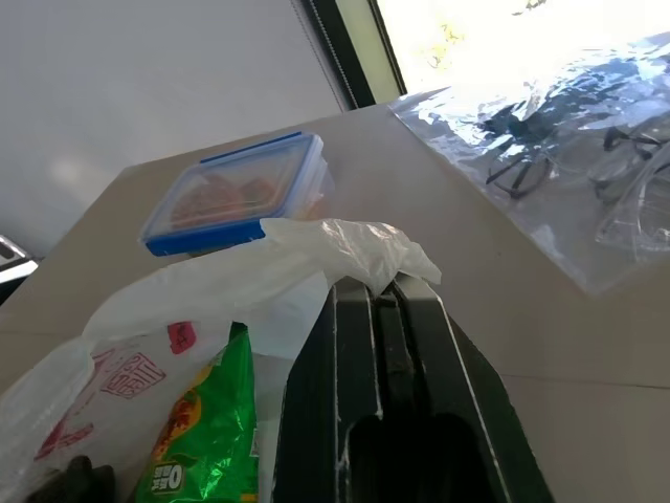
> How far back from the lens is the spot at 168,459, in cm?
20.1
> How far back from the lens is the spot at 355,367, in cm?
6.1
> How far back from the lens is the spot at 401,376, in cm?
6.3
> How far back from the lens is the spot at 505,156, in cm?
36.5
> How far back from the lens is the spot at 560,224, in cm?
29.7
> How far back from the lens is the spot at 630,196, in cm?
27.7
